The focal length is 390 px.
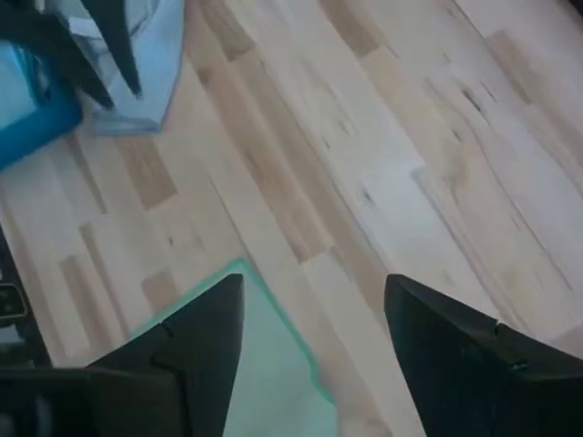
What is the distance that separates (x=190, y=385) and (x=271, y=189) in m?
0.399

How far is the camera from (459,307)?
8.3 cm

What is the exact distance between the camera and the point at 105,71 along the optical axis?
490 mm

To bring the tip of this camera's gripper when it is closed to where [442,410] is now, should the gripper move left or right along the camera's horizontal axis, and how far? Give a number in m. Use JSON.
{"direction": "right", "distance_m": 0.023}

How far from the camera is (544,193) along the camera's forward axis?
417 mm

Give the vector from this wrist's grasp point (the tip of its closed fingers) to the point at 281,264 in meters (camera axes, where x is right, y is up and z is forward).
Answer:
(-0.018, -0.031, 0.331)

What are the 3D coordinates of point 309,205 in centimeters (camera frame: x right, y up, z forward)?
(1.9, 1.4, 44.7)

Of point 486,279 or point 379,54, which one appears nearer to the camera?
point 486,279

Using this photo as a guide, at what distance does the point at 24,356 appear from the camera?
449mm

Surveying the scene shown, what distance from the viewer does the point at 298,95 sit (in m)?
0.470

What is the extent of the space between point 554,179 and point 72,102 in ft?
1.842

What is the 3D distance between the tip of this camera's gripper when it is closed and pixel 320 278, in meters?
0.327

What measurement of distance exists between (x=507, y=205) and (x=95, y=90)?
39.9 centimetres

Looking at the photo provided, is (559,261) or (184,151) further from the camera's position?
(184,151)

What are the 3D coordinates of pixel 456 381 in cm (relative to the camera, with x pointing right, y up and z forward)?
(3.0, -3.0, 7.3)

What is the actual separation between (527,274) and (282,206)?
264 millimetres

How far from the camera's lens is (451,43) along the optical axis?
45.6 cm

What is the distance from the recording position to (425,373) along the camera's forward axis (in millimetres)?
84

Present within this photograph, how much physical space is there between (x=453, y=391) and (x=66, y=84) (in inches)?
21.80

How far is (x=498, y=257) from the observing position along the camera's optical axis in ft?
1.351

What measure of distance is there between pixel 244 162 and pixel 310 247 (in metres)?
0.127

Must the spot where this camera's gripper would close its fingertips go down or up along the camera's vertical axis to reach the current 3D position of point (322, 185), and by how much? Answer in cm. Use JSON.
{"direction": "up", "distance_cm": 5.7}

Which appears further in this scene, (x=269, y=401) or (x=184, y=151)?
(x=184, y=151)

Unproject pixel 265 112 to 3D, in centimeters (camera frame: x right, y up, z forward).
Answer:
(-3.2, 12.7, 47.2)

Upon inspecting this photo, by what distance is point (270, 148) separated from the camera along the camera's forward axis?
464mm
